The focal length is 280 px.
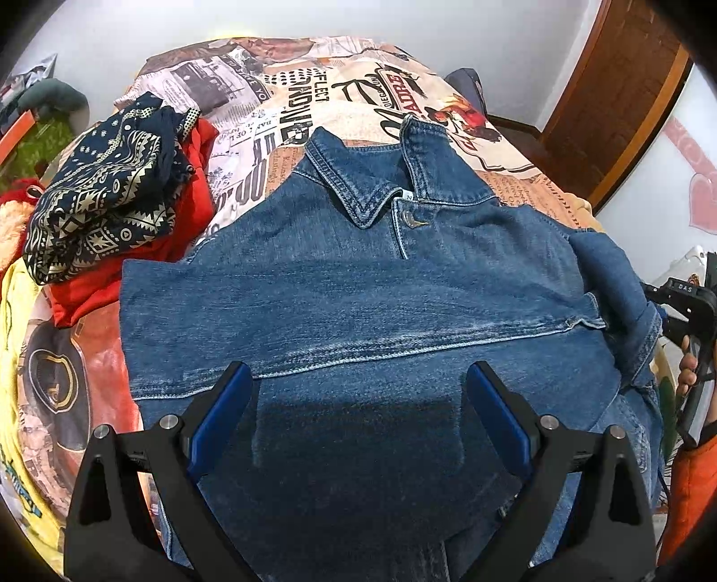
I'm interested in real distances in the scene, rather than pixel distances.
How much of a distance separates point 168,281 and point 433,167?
22.6 cm

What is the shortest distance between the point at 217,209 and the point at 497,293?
284 millimetres

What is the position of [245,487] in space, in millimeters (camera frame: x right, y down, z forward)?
(-54, 95, 97)

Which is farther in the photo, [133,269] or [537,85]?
[537,85]

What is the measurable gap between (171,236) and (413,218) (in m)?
0.220

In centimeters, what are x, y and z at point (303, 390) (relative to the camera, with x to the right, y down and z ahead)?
(-2.6, 4.7, 12.0)

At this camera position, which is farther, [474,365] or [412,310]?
[412,310]

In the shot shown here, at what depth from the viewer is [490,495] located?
9.8cm

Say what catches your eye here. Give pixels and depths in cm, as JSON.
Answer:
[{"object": "blue denim jacket", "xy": [359, 287], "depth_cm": 16.8}]

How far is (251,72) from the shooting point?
1.289 feet

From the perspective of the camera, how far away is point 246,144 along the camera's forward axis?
0.298 metres

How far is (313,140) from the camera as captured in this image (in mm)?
206

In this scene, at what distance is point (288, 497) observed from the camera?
0.096 m

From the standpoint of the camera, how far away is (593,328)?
18.3cm

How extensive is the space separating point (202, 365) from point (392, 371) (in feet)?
0.348

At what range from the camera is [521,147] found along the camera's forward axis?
4.833 ft

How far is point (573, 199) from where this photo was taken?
310 mm
